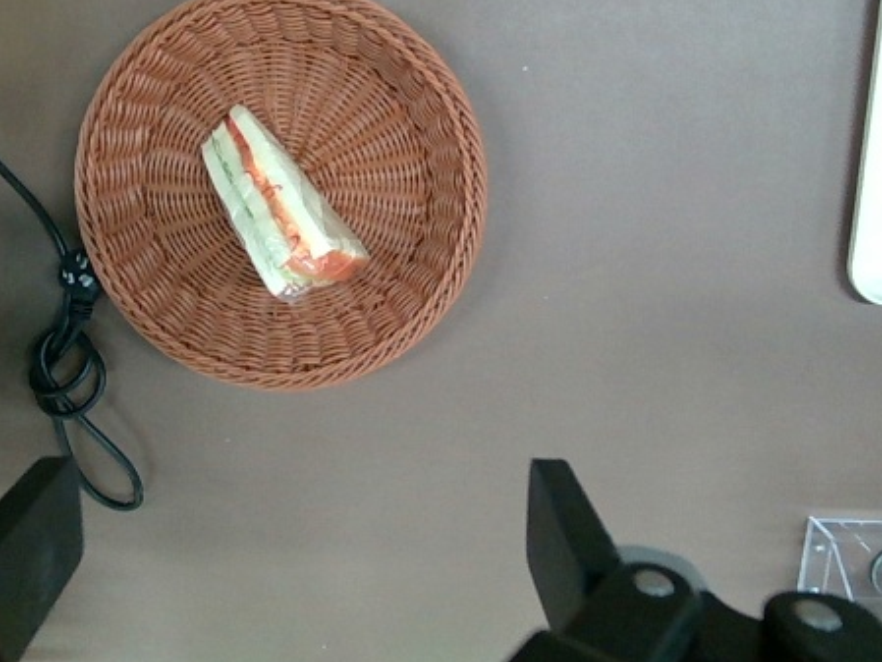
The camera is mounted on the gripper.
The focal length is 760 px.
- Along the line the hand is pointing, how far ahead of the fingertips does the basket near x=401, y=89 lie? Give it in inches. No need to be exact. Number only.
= 16
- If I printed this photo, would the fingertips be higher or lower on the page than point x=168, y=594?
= higher
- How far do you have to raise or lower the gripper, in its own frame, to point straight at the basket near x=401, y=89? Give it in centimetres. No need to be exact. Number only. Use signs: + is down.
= -9
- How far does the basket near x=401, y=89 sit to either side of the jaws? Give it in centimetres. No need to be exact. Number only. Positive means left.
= -4
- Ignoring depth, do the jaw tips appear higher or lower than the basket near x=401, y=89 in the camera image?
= lower
